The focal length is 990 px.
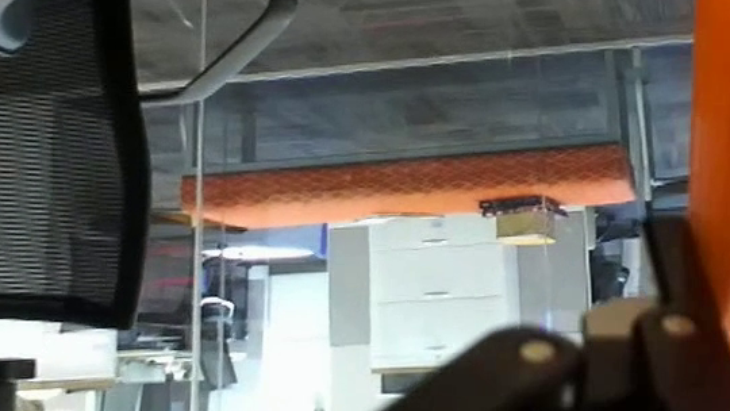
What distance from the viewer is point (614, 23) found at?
137.04 inches

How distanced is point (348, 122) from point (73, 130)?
123.44 inches

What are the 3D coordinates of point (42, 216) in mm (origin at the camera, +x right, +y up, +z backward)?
(-439, -14, -1492)

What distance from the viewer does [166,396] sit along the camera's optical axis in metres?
5.171

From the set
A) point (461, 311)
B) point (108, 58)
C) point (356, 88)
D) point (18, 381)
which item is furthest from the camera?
point (461, 311)

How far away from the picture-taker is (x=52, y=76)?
1.480m

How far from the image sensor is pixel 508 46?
375.2 centimetres

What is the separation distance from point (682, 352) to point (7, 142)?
1441mm

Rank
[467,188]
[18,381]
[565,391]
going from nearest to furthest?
[565,391]
[18,381]
[467,188]

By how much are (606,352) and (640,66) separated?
3977 millimetres

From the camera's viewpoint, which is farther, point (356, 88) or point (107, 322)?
point (356, 88)

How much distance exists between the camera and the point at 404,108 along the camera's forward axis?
14.461 ft

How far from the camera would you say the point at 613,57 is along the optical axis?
385.0 cm

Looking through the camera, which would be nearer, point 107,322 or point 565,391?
point 565,391

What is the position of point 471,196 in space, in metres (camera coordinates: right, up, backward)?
(0.425, 0.035, -3.956)

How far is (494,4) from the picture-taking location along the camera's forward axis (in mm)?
3310

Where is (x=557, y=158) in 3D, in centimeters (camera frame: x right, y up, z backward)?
(77.2, 18.7, -392.8)

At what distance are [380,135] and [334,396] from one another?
1.520 meters

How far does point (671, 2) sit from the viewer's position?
324.8 cm

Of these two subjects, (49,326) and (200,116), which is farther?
(200,116)

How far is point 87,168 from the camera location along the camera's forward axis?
4.972 feet

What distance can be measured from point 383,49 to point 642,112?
3.877 ft

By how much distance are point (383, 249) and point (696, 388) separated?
5265 millimetres
